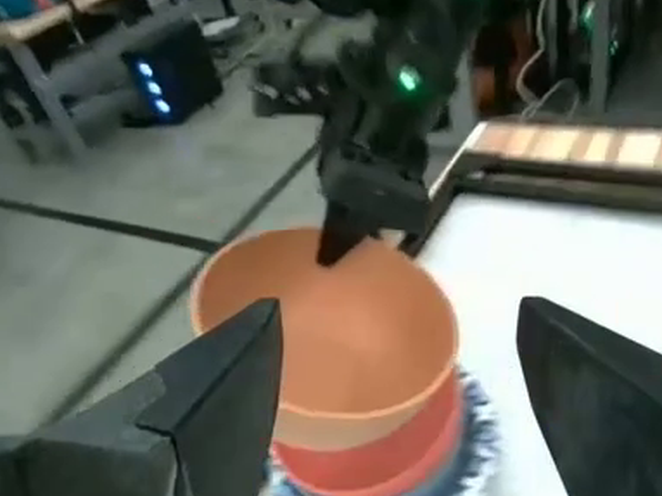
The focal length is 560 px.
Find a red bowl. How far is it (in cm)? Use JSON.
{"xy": [367, 474], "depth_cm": 37.6}
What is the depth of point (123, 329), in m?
1.888
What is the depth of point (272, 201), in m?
2.357
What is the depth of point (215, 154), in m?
2.836
